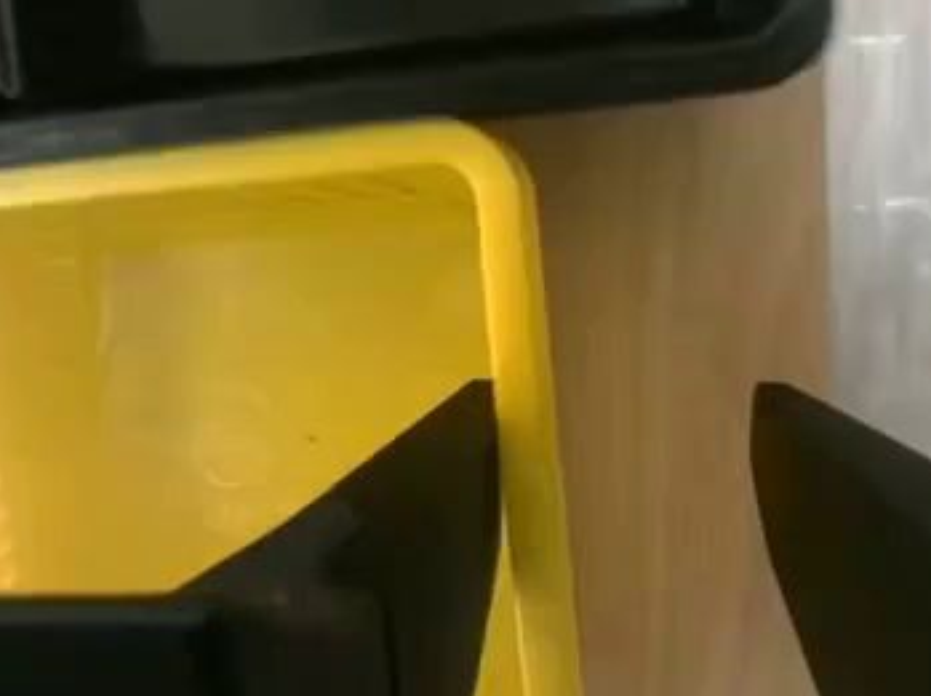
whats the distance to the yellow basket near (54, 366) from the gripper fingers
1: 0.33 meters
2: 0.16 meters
2: 0.16 meters
